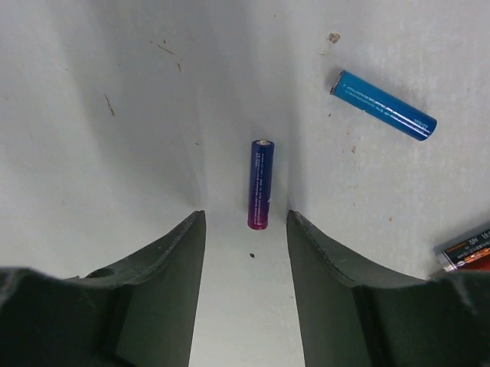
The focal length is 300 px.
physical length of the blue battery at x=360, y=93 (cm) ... 4
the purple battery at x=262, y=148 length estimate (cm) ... 4
